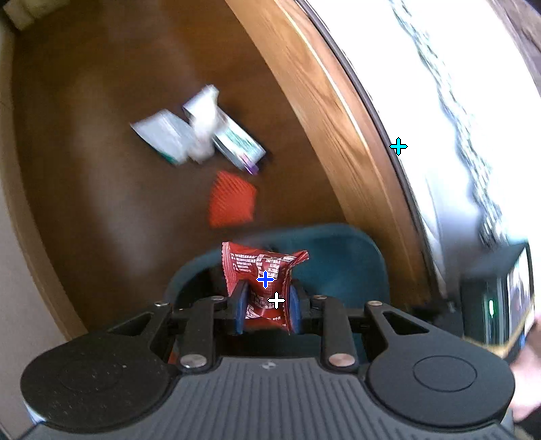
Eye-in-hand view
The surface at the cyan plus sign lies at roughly 0.272 metres from the camera.
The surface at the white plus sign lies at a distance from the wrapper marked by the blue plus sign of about 0.012 metres.
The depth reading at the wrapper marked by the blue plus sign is 0.125 metres.
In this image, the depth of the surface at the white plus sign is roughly 0.124 metres.
